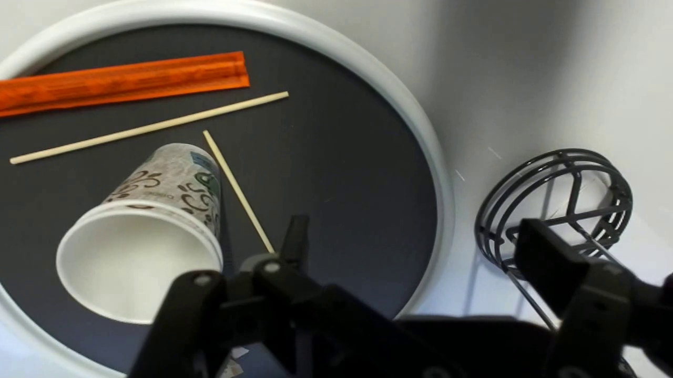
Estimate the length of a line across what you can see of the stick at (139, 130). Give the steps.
Physical size ~ 22.1 cm
Endpoints: (10, 162), (288, 94)
Size in the image = sqrt((288 - 10)**2 + (162 - 94)**2) = 286 px
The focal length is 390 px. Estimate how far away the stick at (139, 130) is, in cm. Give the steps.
Distance from the camera = focal length * physical size / size in the image = 390 * 22.1 / 286 = 30.1 cm
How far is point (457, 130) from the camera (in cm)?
35.3
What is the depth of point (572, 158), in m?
0.372
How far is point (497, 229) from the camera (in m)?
0.416
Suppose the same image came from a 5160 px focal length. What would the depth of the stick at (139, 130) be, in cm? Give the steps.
Distance from the camera = focal length * physical size / size in the image = 5160 * 22.1 / 286 = 398.7 cm
